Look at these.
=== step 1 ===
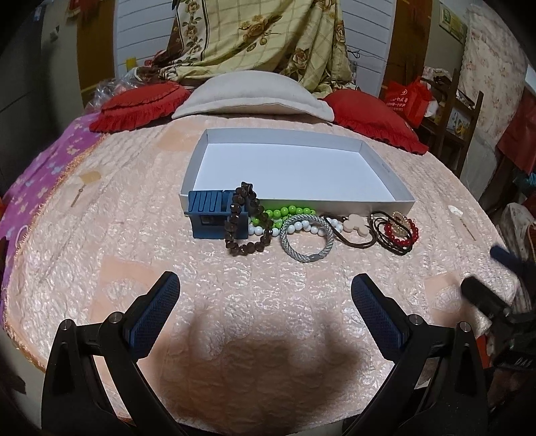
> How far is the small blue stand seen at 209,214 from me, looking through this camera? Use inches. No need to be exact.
approximately 7 inches
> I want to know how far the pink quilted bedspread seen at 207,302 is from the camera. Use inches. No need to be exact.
approximately 7 inches
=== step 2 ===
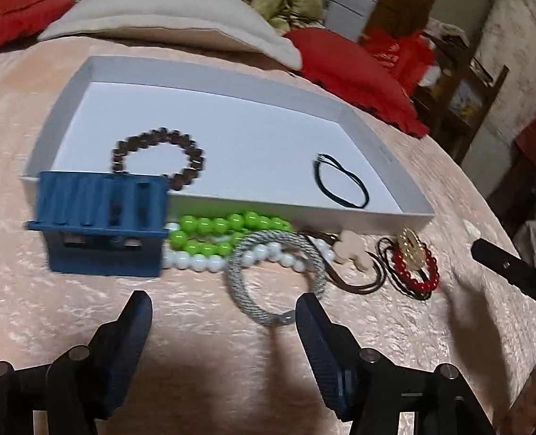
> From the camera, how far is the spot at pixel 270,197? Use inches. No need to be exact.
approximately 9 inches
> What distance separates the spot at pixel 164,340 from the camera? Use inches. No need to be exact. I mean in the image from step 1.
approximately 5 inches
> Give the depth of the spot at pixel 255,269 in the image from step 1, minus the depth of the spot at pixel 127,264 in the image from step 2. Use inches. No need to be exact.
3 inches
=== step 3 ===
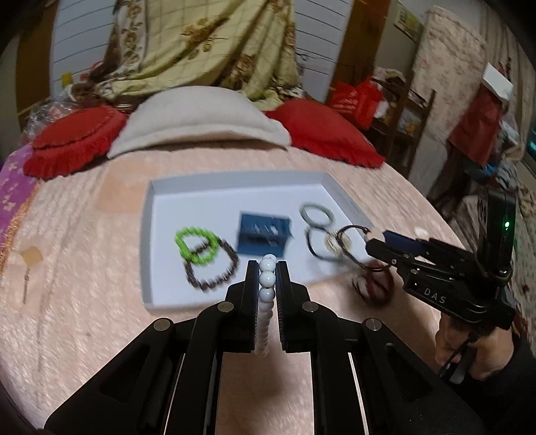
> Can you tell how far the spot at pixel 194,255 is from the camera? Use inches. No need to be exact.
approximately 9 inches
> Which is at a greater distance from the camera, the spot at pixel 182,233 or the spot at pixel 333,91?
the spot at pixel 333,91
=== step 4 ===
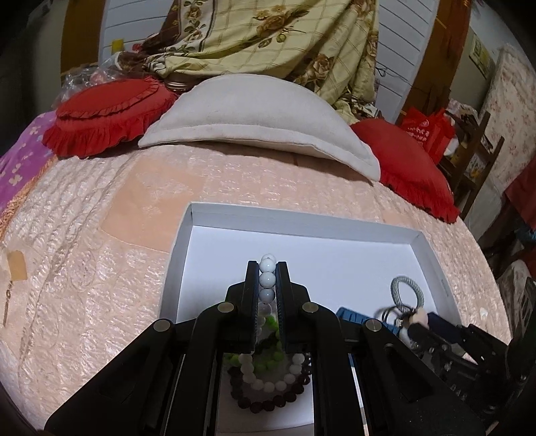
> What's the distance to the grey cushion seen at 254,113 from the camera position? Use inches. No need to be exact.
approximately 12 inches
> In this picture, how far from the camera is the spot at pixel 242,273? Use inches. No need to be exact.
approximately 7 inches
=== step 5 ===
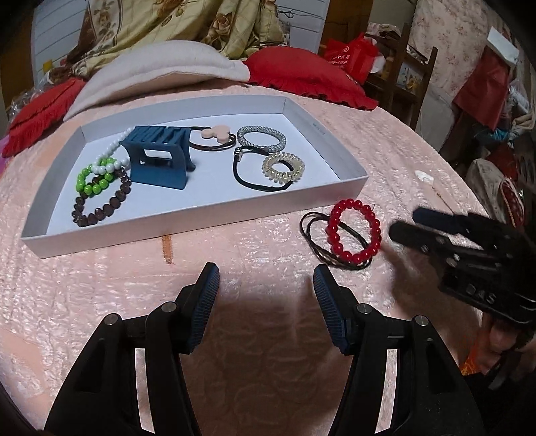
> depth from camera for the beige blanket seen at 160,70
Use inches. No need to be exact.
approximately 11 inches
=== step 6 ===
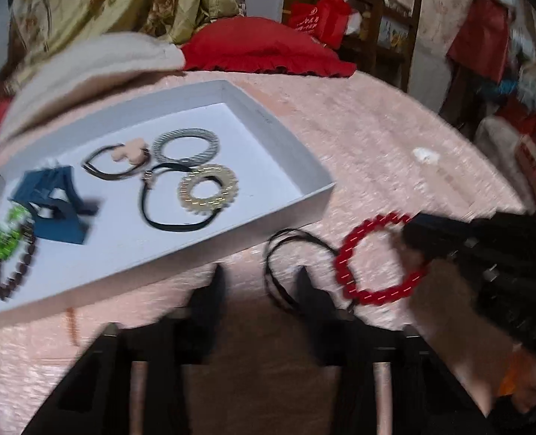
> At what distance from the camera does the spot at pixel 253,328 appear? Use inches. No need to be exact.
approximately 4 inches
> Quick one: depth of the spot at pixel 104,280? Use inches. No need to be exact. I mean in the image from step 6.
approximately 3 inches
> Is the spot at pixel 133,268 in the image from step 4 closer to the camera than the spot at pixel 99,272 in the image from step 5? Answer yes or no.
no
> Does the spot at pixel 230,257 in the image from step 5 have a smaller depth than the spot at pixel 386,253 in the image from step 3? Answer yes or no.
yes
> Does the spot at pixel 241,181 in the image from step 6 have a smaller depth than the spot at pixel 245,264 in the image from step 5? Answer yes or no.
no
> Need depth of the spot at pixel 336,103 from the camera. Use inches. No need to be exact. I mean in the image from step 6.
approximately 12 inches
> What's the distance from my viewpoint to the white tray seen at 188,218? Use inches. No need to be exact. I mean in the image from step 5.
approximately 5 inches
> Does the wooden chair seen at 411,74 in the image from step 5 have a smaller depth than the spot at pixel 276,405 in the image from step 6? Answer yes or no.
no
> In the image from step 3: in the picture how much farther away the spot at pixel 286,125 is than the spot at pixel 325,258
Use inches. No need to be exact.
approximately 11 inches
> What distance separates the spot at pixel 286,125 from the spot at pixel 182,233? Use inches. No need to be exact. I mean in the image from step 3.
approximately 18 inches
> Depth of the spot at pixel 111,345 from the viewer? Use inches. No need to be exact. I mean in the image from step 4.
approximately 4 inches
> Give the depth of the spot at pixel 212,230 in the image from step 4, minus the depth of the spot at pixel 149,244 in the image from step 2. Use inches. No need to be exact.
4 inches
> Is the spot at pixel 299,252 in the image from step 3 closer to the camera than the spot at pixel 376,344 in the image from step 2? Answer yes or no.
no
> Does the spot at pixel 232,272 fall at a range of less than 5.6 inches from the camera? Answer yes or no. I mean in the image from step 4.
no
